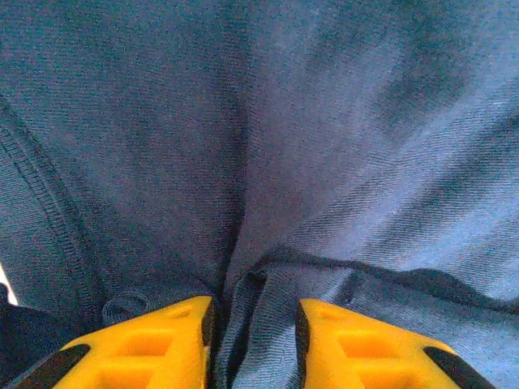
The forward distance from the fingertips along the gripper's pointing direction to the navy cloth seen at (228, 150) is 1 centimeter.
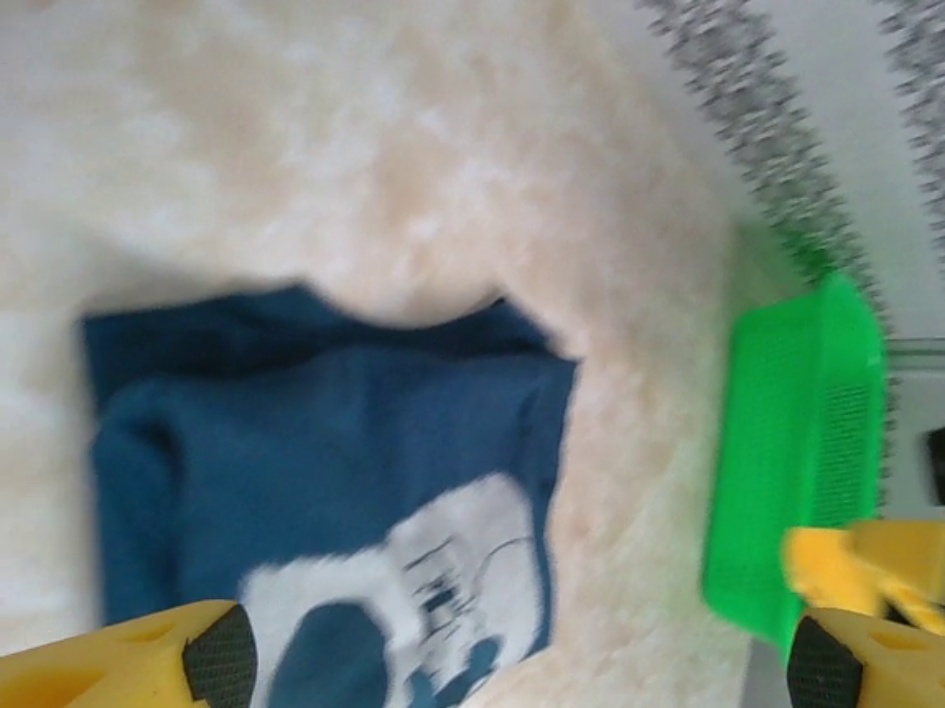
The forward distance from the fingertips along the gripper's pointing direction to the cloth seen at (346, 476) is 15 centimeters.
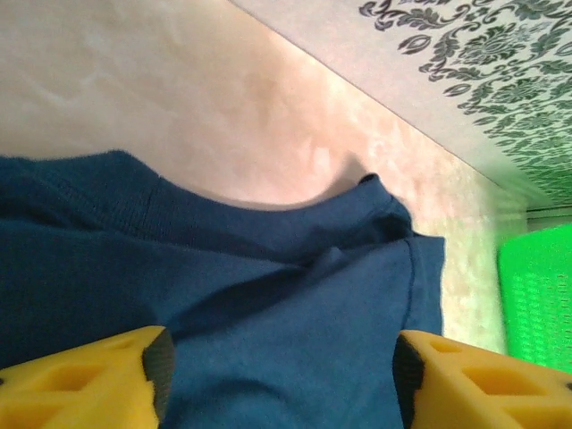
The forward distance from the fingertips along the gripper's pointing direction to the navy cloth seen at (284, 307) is 3 centimeters.
